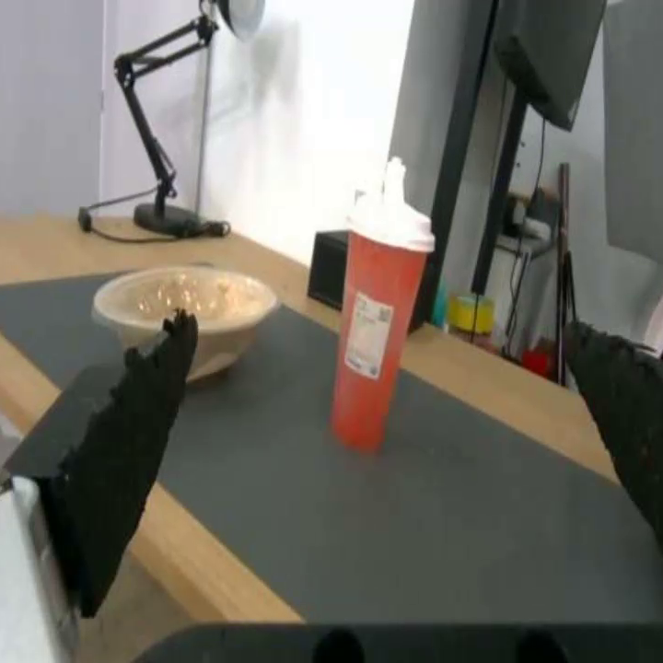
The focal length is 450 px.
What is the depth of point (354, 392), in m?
0.454
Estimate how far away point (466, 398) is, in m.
0.634
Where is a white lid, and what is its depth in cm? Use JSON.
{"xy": [382, 217], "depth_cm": 41.4}
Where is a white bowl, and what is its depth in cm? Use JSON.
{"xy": [229, 302], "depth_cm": 58.8}
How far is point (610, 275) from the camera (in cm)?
252.4
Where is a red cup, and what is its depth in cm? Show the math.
Pixel: (382, 277)
Edge pixels: (340, 336), (402, 351)
Size in the image = √((402 - 340)² + (351 - 336)²) = 64 px
Actual size ≈ 6.3 cm
Distance from the camera = focal length · actual size / size in the image = 450 · 6.3 / 64 = 44.3 cm
